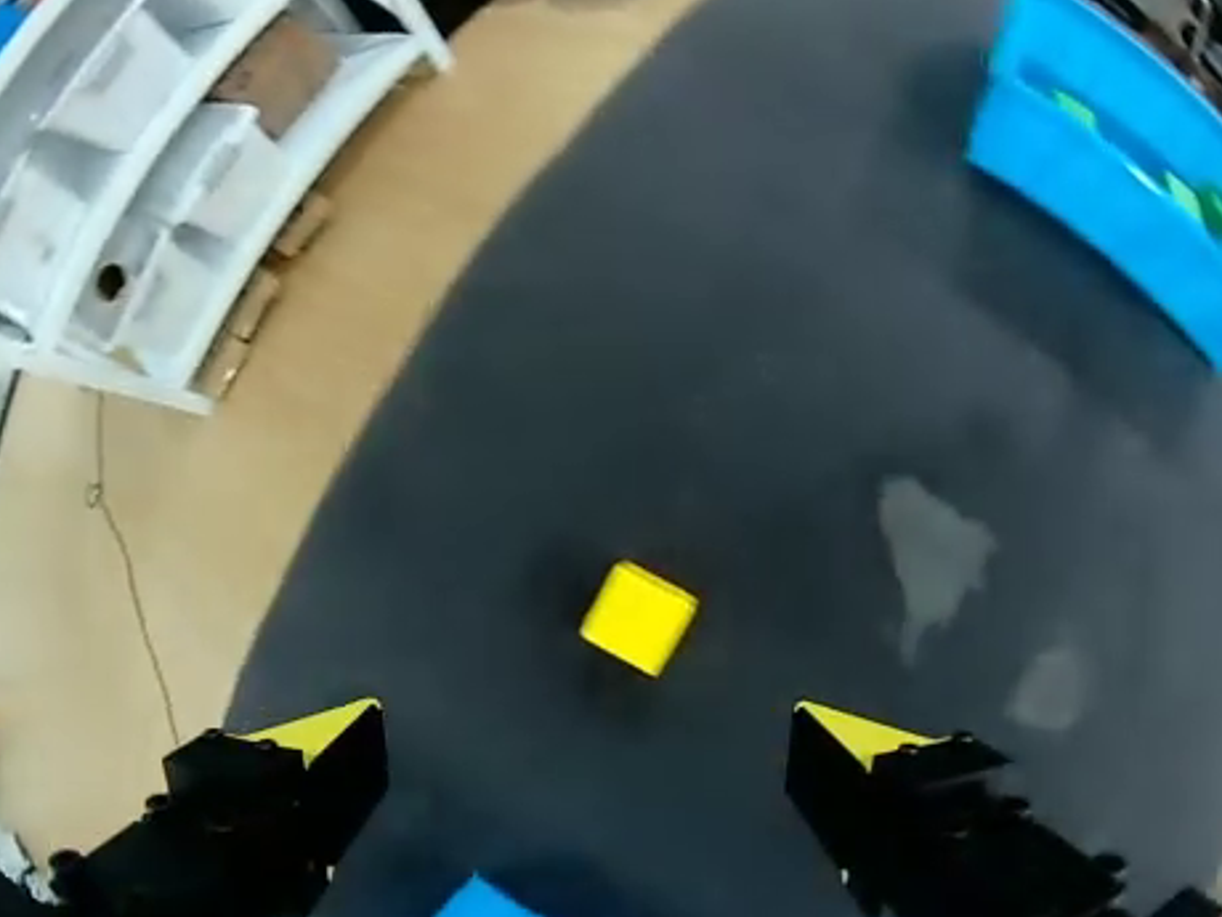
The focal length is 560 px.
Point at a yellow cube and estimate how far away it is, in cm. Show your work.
Position in the image: (638, 620)
Edges: (599, 596), (679, 639)
Size in pixels = sqrt((679 - 599)^2 + (639 - 596)^2) = 91 px
Actual size: about 3.5 cm
Distance from the camera = focal length * actual size / size in pixels = 560 * 3.5 / 91 = 21.5 cm
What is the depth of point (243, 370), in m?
1.21
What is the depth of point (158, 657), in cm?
121.4
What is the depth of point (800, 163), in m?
0.23
